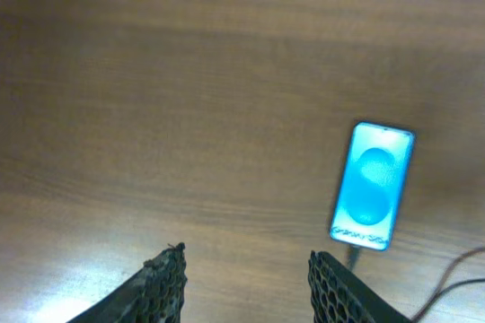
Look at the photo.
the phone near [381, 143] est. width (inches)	3.0
